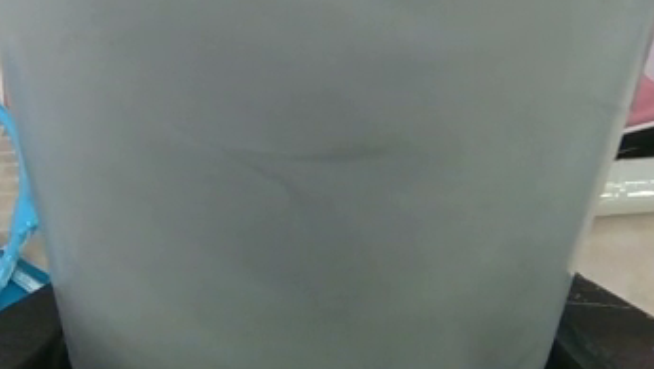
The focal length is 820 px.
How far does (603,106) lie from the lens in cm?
6.6

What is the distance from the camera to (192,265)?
2.63 inches

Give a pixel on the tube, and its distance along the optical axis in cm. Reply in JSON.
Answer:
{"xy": [317, 48], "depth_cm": 5.3}

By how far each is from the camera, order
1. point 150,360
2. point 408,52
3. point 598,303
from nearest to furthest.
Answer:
point 408,52 → point 150,360 → point 598,303

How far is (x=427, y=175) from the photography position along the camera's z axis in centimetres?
6.1

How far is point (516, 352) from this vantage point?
81mm

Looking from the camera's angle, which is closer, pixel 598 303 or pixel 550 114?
pixel 550 114

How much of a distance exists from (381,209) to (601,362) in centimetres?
3.4

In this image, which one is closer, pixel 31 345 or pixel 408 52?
pixel 408 52

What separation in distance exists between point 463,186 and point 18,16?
0.117 feet

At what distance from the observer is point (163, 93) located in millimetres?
57

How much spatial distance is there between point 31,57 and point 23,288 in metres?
0.378

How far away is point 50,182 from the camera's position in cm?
6.9

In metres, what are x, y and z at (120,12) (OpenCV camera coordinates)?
(-0.014, -0.012, 0.054)

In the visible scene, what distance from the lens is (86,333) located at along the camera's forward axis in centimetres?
8.1

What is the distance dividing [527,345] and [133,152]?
44 millimetres

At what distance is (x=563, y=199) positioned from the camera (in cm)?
7.0

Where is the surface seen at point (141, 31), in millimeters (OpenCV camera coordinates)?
(-12, -10, 54)
